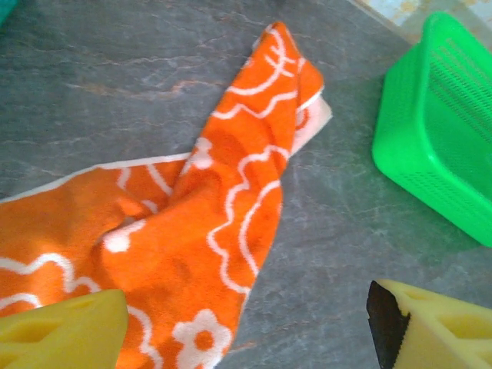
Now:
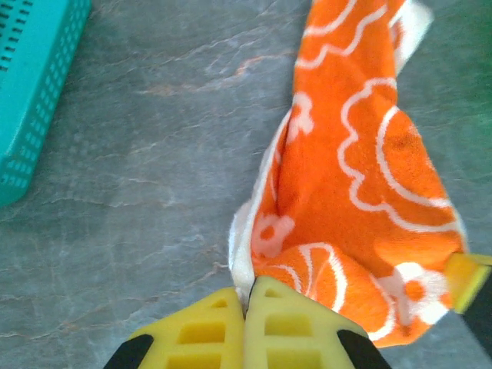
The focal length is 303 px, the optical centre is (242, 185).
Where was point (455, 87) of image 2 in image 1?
[345, 140]
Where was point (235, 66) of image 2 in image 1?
[171, 83]
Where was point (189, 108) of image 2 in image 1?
[121, 111]
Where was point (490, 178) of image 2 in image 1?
[366, 214]
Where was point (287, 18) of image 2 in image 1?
[223, 55]
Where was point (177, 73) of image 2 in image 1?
[114, 76]
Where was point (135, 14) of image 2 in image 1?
[77, 11]
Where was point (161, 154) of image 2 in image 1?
[83, 151]
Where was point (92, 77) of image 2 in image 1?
[15, 57]
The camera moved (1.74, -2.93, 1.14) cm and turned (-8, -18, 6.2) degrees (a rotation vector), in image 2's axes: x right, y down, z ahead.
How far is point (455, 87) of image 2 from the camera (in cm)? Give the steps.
Match in image 1: (345, 140)
Lens distortion: small
With the camera's turn undone = (345, 140) rotated by (8, 18, -6.2) degrees = (465, 63)
Parallax in y = 63 − 87 = -24 px
Pixels from centre = 63 − 185 = -122 px
Depth = (focal length × move down − pixels from centre × move ahead) / parallax = (303 × (-2.93) − (-122) × 1.14) / (-24) = (-887.79 − (-139.08)) / (-24) = -748.71 / (-24) = 31.2 cm
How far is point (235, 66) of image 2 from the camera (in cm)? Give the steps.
Match in image 1: (171, 83)
Lens distortion: small
With the camera's turn undone = (171, 83) rotated by (8, 18, -6.2) degrees = (253, 40)
Parallax in y = 40 − 66 = -26 px
Pixels from centre = 40 − 185 = -145 px
Depth = (focal length × move down − pixels from centre × move ahead) / parallax = (303 × (-2.93) − (-145) × 1.14) / (-26) = (-887.79 − (-165.3)) / (-26) = -722.49 / (-26) = 27.8 cm
